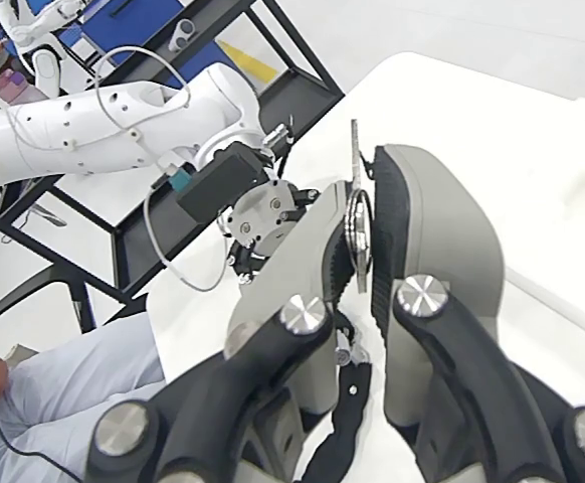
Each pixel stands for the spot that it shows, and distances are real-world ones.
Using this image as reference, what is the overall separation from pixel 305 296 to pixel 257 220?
0.389 metres

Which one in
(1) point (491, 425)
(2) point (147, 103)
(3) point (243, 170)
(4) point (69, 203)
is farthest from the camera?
(4) point (69, 203)

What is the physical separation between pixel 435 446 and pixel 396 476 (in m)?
0.381

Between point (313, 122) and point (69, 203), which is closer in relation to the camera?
point (313, 122)

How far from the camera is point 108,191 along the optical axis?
9.764 ft

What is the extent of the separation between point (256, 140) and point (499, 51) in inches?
52.30

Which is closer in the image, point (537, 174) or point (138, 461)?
point (138, 461)

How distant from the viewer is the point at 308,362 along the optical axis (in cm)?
8.5

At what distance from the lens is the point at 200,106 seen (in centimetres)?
50.5

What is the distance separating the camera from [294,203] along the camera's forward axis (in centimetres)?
47.3

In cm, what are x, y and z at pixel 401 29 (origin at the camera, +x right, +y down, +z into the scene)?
(44.5, -90.3, 192.1)

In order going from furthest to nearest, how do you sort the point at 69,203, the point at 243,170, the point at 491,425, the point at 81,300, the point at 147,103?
the point at 69,203 > the point at 81,300 > the point at 147,103 > the point at 243,170 > the point at 491,425

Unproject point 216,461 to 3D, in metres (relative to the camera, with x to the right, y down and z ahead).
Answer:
(-0.010, 0.029, 0.069)

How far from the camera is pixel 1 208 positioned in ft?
3.788

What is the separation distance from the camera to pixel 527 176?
45.5cm

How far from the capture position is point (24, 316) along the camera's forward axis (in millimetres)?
2607

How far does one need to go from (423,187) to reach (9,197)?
1.307 m

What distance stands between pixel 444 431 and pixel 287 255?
47 millimetres

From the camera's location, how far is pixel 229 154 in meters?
0.391

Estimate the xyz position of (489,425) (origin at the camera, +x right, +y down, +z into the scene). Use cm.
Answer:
(2.7, 2.6, 6.7)

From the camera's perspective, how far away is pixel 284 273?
4.03 inches

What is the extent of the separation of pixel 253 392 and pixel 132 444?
18 millimetres

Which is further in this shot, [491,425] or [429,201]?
[429,201]
